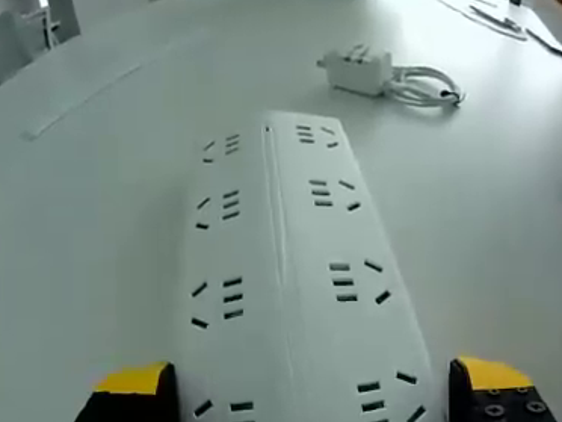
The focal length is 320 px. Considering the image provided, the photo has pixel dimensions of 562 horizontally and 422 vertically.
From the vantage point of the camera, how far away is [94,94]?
1.075 ft

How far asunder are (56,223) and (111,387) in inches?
6.20

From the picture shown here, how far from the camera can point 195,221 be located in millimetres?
139

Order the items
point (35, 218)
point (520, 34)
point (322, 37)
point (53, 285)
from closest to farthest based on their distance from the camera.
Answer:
point (53, 285), point (35, 218), point (322, 37), point (520, 34)

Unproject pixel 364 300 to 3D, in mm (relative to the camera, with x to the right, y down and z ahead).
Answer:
(30, 32, 109)

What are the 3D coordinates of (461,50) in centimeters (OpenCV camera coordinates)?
(24.7, -22.8, 35.4)

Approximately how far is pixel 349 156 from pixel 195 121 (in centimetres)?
14.2

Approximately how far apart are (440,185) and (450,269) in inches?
2.45

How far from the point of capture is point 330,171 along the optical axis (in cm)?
15.2

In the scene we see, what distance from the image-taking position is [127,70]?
36.4 centimetres

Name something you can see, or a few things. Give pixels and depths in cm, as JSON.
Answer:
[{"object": "strip", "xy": [299, 295], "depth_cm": 10.8}, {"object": "charger", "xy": [355, 68], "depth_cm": 24.1}, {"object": "round white worktop", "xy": [518, 220], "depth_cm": 15.7}]

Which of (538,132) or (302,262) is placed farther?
(538,132)

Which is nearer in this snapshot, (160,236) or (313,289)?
(313,289)

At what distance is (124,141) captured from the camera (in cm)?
24.2

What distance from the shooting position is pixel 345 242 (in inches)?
4.94

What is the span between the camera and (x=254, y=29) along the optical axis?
0.422m

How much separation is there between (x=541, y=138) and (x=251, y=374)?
0.982 ft

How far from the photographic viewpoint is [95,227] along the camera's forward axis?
7.09 inches
